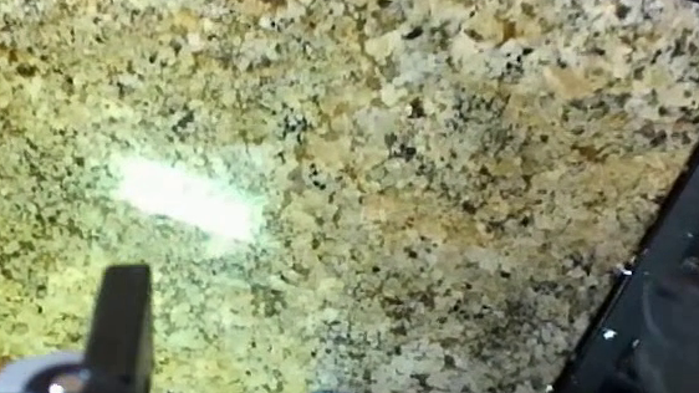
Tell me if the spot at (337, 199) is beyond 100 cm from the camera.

No.

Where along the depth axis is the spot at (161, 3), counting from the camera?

64.1 cm.

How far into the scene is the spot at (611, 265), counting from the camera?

70.1 cm.

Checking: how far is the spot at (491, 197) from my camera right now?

68.6 cm.

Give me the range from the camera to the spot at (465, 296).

72.8 cm.

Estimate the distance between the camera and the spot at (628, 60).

63.1 cm.

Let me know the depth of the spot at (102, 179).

71.3 cm.

